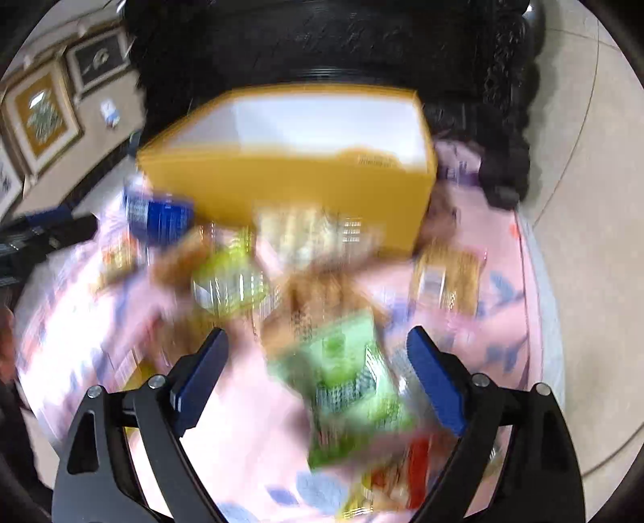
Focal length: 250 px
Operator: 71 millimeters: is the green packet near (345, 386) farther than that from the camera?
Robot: Yes.
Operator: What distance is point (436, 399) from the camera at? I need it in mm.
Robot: 75
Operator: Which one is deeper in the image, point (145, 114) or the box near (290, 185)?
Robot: point (145, 114)
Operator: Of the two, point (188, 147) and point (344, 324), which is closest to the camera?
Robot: point (344, 324)
